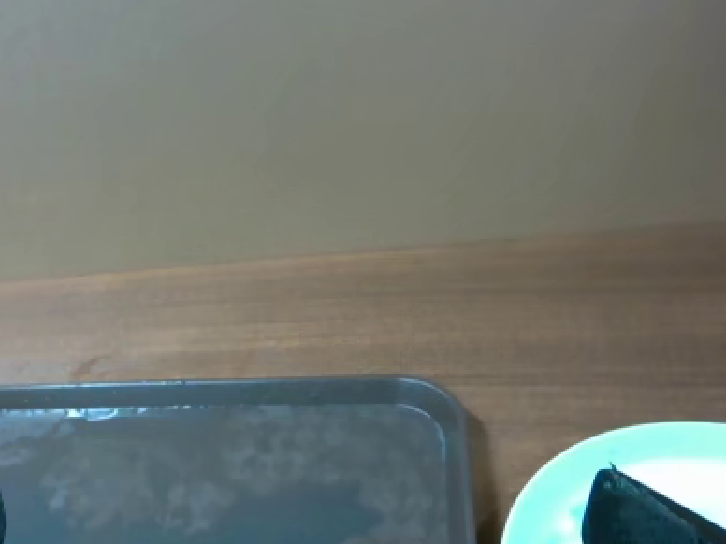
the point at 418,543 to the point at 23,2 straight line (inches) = 22.5
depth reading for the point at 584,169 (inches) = 22.8
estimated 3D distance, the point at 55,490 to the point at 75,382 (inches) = 5.2
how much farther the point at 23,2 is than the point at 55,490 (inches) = 7.1
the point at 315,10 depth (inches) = 20.8
